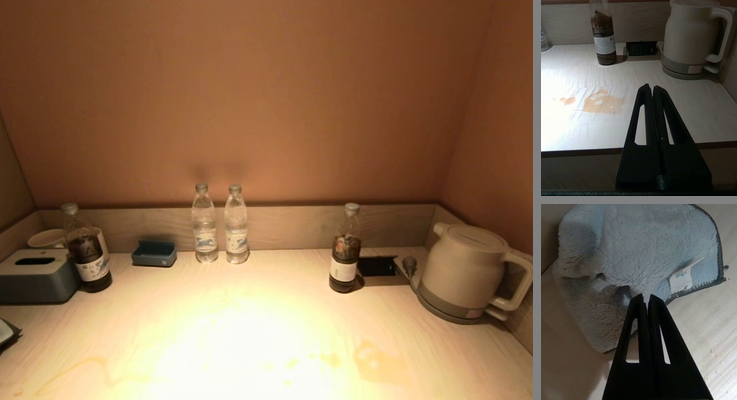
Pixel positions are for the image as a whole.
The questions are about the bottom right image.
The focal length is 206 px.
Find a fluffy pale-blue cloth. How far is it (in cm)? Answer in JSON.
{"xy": [633, 255], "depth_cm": 14.0}
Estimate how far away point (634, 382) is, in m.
0.08
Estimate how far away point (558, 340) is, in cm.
20.1
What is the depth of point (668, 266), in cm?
15.0
